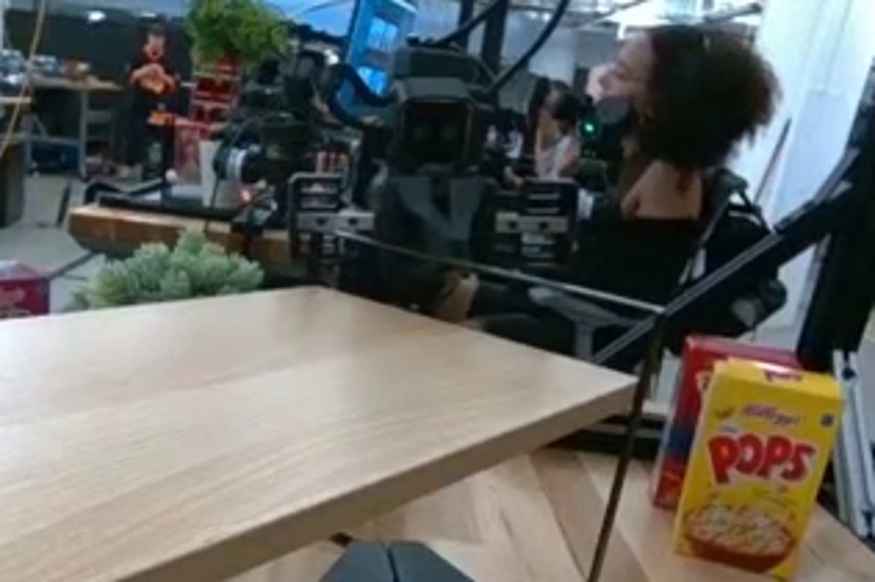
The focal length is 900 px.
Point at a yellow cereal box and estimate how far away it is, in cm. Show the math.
Position in the image: (765, 433)
Endpoints: (733, 563), (782, 369)
Size in pixels = √((782 − 733)² + (563 − 369)²) = 200 px
True size ≈ 12.8 cm
Distance from the camera = focal length × true size ÷ size in pixels = 900 × 12.8 ÷ 200 = 57.6 cm
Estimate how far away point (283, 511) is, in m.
0.25
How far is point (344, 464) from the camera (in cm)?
28.8
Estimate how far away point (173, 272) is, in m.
0.60
